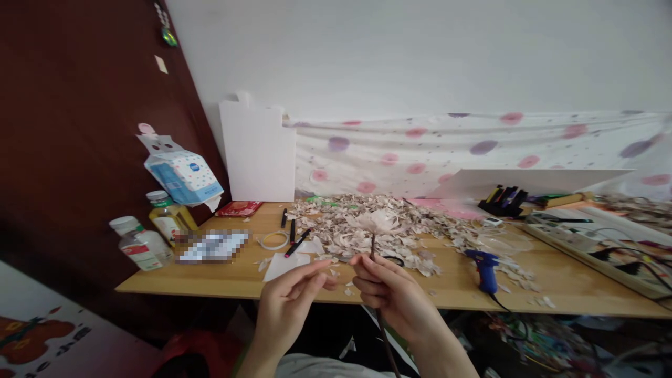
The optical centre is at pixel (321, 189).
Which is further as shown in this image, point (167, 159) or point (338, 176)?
point (338, 176)

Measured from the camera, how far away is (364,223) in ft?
0.788

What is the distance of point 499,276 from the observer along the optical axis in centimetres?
42.4

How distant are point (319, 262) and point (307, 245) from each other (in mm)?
335

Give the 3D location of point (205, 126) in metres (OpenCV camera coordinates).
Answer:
(-0.451, -0.326, 0.645)

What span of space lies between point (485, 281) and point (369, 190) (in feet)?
1.947

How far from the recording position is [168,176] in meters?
0.469

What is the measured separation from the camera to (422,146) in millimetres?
714

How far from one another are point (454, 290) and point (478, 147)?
2.458ft

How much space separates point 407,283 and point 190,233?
0.660 m

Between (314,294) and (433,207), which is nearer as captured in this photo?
(314,294)

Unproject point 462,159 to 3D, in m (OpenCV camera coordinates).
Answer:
(0.644, -0.183, 0.751)

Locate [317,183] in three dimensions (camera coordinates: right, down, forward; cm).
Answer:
(-1.8, -4.0, 85.2)

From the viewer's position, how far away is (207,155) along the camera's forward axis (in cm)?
67.3

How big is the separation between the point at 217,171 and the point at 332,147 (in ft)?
1.736

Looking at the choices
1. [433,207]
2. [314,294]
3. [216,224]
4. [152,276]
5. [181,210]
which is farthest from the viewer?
[433,207]

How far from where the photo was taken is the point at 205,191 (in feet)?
1.747

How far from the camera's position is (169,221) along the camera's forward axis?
1.577ft

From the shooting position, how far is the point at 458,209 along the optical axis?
2.511ft

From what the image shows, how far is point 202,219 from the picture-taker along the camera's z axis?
0.670m

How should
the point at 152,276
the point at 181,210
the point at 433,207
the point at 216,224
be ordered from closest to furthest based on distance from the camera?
the point at 152,276 → the point at 181,210 → the point at 216,224 → the point at 433,207

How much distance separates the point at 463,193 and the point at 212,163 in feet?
3.938

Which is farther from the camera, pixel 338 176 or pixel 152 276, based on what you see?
pixel 338 176
